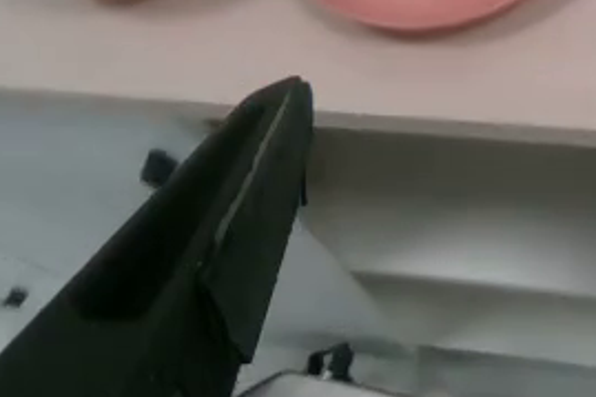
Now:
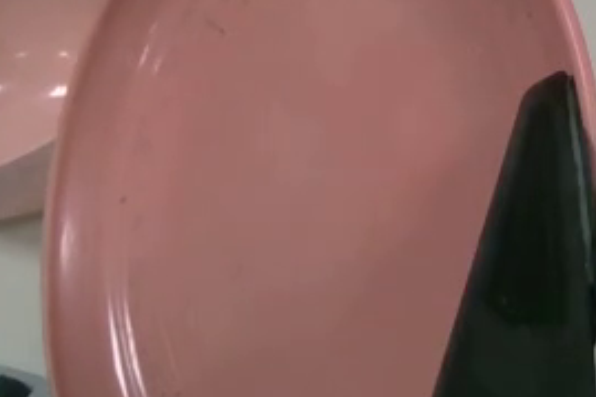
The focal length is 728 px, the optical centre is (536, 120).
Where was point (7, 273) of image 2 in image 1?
[149, 36]
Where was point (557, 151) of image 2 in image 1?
on the gripper
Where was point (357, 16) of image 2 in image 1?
out of view
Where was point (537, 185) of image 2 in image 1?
on the gripper
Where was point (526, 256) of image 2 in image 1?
on the gripper
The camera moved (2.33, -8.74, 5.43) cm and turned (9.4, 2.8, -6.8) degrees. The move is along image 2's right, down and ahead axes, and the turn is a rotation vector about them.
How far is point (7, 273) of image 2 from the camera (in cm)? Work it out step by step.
In image 1: (149, 36)
Lens distortion: too large to triangulate
Depth ≈ 37.1 cm
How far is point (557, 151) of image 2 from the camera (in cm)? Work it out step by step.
In image 1: it moves with the camera, so can't triangulate
Depth ≈ 9.4 cm
